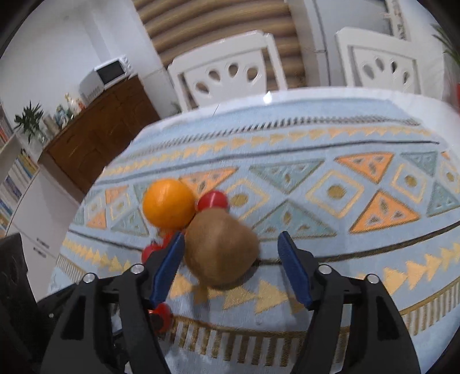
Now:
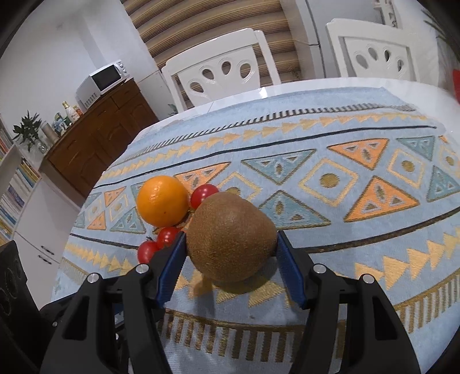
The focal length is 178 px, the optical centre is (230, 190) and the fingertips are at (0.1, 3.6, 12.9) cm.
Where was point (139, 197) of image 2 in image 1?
[145, 198]
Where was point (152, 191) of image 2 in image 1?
[159, 194]
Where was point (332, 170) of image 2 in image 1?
[338, 182]
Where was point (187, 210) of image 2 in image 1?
[193, 215]
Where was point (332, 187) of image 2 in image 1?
[338, 199]
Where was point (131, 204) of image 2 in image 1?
[134, 205]
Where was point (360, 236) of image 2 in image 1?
[363, 247]
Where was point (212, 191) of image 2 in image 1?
[220, 197]
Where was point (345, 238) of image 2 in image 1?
[349, 250]
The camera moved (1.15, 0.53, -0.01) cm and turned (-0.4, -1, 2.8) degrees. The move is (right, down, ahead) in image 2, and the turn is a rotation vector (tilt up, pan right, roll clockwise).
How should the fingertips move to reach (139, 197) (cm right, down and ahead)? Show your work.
In image 1: (145, 198)
Lens distortion: too large to triangulate
Depth ≈ 16.7 cm
Right of the camera ≈ -9.4 cm
Down from the camera ≈ 0.7 cm
Offset = (right, down, depth) − fingertips = (-9.4, 0.7, 16.7) − (0.1, 3.6, 12.9) = (-9.5, -2.9, 3.8) cm
If I closed now, would that point be between the fingertips? no
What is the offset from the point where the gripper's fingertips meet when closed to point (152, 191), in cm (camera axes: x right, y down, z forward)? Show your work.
In image 1: (159, 194)
Lens distortion: too large to triangulate
Depth ≈ 16.2 cm
Right of the camera ≈ -7.6 cm
Down from the camera ≈ 0.1 cm
Offset = (right, down, depth) − fingertips = (-7.6, 0.1, 16.2) − (0.1, 3.6, 12.9) = (-7.7, -3.5, 3.3) cm
If I closed now, would that point be between the fingertips? no
